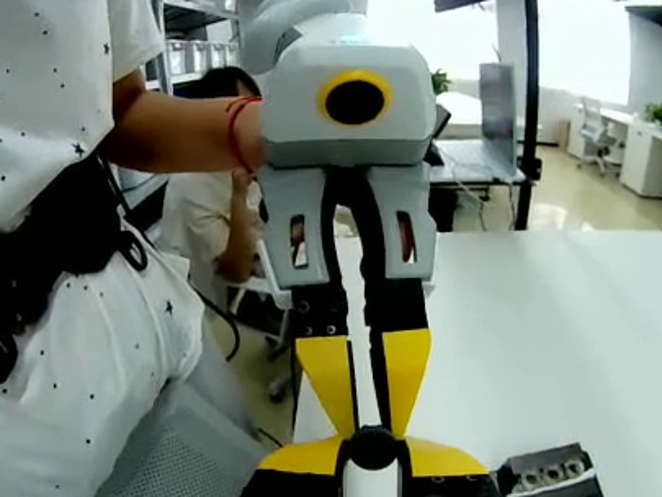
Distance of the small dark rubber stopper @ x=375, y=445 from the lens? 99 mm
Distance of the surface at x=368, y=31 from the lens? 122 mm
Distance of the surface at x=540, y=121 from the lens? 3257 mm
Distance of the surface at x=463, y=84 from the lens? 3212 mm
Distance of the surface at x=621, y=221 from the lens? 1897 mm
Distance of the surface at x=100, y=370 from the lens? 163 mm
